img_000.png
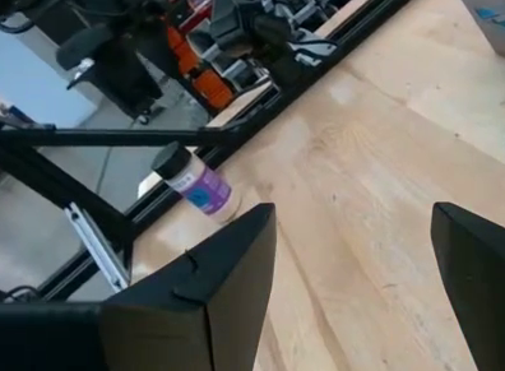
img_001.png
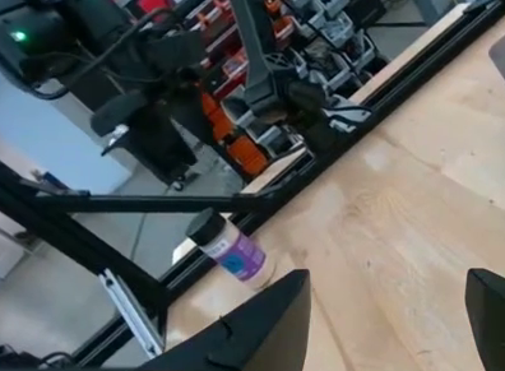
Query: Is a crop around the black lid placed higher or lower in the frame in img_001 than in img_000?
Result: lower
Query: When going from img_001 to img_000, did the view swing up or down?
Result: down
